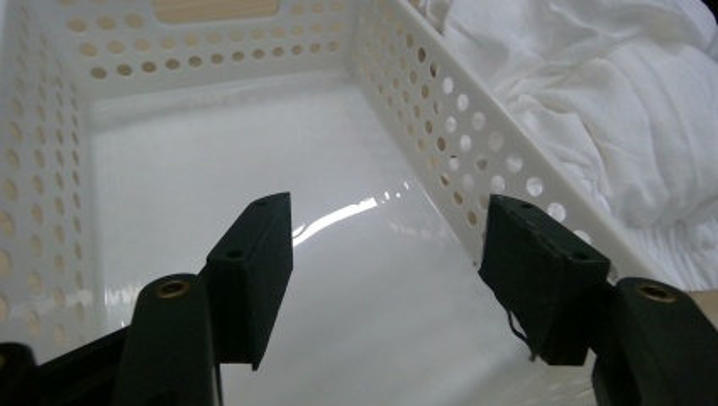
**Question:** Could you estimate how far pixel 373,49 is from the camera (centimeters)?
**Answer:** Roughly 28.3 cm from the viewpoint.

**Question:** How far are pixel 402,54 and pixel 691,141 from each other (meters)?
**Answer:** ~0.179 m

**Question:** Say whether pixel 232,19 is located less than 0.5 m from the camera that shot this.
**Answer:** yes

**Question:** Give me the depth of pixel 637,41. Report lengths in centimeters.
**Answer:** Around 23.0 cm.

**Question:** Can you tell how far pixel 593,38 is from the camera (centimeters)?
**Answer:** Estimated at 23.9 cm.

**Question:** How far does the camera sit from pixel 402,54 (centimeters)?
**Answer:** 25.0 cm from the camera.

